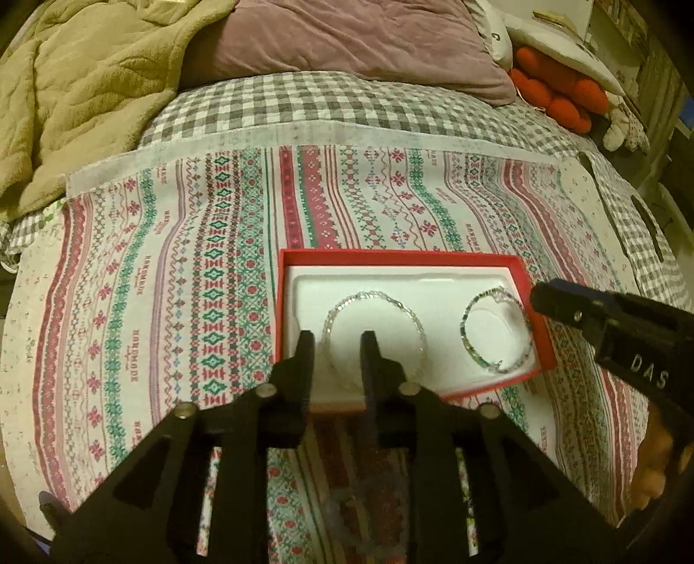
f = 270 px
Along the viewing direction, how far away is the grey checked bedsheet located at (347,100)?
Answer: 0.305 m
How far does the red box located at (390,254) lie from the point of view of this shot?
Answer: 0.163 m
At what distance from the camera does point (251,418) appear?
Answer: 0.065 m
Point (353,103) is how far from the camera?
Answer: 0.303 m
